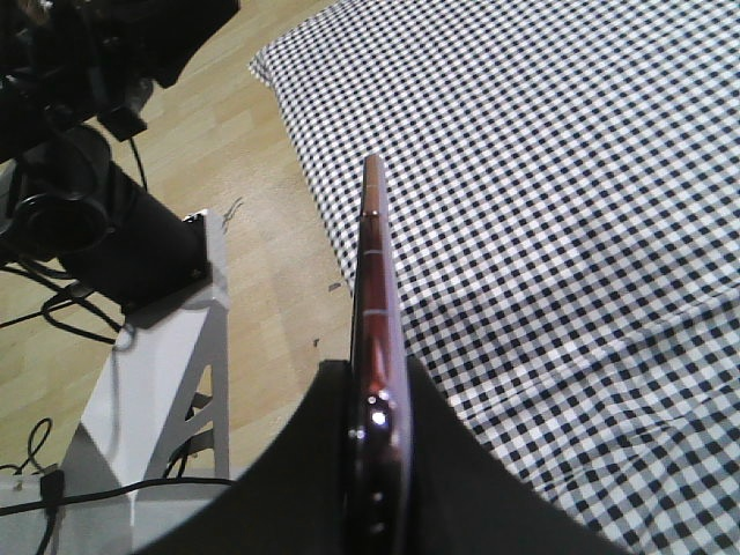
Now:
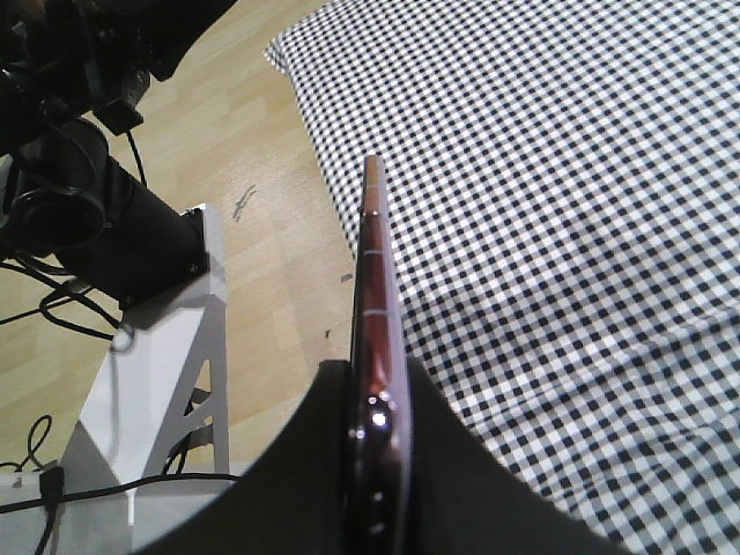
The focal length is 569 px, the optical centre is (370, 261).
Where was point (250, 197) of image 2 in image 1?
[237, 209]
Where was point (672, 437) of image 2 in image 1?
[648, 429]
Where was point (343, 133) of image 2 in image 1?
[328, 143]
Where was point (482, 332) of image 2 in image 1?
[461, 331]
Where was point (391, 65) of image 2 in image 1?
[369, 75]
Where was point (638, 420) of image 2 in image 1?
[613, 411]
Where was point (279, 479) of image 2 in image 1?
on the gripper
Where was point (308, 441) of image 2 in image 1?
on the gripper
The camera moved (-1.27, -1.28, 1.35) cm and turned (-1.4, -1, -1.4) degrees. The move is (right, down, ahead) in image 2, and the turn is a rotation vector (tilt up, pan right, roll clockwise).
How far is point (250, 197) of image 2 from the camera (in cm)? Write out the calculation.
In image 1: (237, 209)
Lens distortion: small
Without the rotation = (237, 209) rotated by (1.4, 1, 1.4) degrees = (249, 192)
Shift in y = 192 − 197 = -5 px, too small to triangulate
Estimated depth ≈ 168.4 cm
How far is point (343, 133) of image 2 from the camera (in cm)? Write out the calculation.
In image 1: (328, 143)
Lens distortion: small
Without the rotation = (328, 143) rotated by (1.4, 1, 1.4) degrees = (341, 128)
Shift in y = 128 − 133 = -5 px, too small to triangulate
Estimated depth ≈ 95.9 cm
